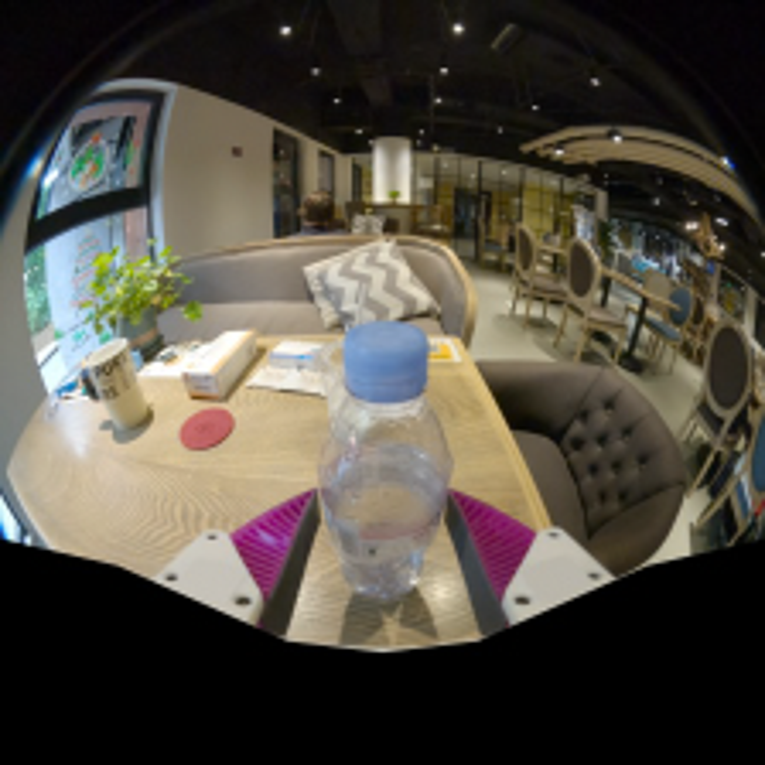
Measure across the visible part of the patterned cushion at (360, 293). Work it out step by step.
Real size ~ 36.4 cm
Endpoints: (331, 303), (412, 276)
Size in the image = sqrt((412 - 331)**2 + (303 - 276)**2) = 85 px
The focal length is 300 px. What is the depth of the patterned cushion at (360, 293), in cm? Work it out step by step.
Depth = focal length * real size / size in the image = 300 * 36.4 / 85 = 128.5 cm
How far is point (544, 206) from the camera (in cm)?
487.0
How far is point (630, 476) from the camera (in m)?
0.440
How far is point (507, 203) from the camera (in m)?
5.035
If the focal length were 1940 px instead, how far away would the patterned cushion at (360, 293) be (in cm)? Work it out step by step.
Depth = focal length * real size / size in the image = 1940 * 36.4 / 85 = 830.8 cm
